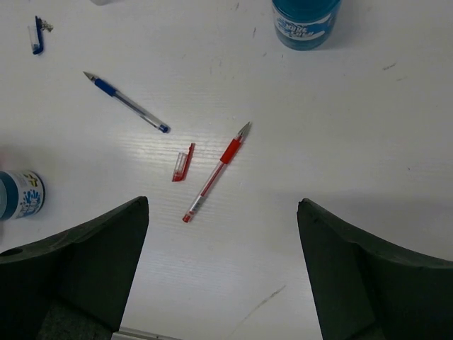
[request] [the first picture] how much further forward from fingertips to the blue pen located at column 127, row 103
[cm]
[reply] 19.7 centimetres.
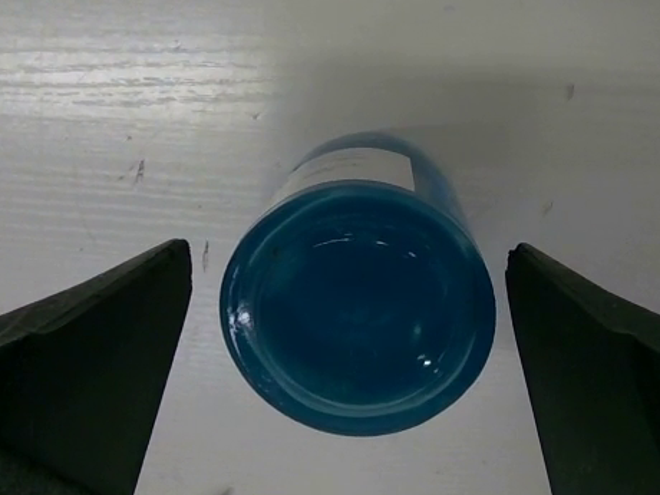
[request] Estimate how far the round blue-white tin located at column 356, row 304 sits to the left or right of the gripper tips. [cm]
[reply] Right: 0.3 centimetres.
